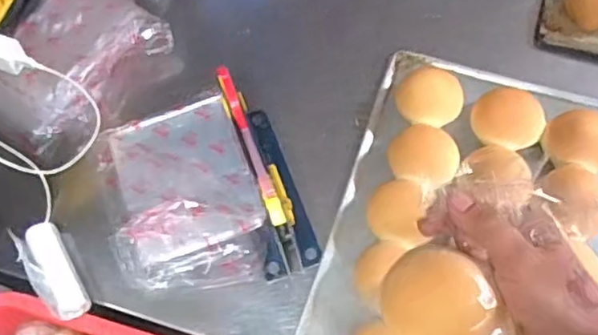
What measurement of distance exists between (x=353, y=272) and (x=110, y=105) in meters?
0.384

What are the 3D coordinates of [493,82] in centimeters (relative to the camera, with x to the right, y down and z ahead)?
(24.2, -10.6, 77.8)

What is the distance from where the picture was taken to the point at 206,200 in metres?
0.735

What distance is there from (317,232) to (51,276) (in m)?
0.301

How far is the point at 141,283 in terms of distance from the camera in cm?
71.3

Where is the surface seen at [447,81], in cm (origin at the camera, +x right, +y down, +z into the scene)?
(18.1, -10.5, 76.1)

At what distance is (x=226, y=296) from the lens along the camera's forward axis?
720mm

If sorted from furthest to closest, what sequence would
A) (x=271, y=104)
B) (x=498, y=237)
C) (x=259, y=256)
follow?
(x=271, y=104) → (x=259, y=256) → (x=498, y=237)

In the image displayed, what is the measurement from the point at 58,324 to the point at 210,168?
0.852ft

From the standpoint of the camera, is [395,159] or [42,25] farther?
[42,25]

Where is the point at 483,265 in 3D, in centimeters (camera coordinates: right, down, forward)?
(12.0, 6.4, 40.7)

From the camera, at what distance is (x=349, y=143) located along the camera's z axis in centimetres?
77.5

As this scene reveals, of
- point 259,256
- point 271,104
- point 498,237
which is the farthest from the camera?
point 271,104

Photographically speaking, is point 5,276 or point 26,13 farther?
point 26,13

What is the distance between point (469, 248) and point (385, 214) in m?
0.296

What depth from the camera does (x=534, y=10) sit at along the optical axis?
82.7 cm

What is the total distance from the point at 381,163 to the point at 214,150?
0.209 m

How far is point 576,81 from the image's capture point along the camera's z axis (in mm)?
802

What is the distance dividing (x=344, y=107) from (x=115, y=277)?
0.351m

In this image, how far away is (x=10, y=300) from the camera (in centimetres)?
73.6

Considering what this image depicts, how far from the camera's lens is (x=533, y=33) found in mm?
820

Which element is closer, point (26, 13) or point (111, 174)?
point (111, 174)

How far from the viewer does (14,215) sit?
773mm
